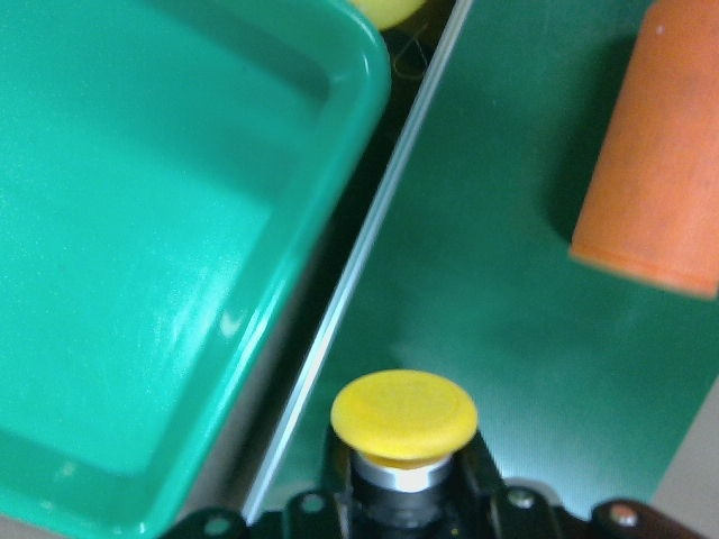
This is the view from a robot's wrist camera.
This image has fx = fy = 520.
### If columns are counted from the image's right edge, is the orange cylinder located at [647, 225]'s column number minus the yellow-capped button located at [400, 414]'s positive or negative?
Negative

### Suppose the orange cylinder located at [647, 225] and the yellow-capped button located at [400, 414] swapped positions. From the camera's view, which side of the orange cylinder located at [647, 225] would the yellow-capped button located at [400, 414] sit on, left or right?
Right

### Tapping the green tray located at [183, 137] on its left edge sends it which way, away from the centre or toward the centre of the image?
Toward the centre

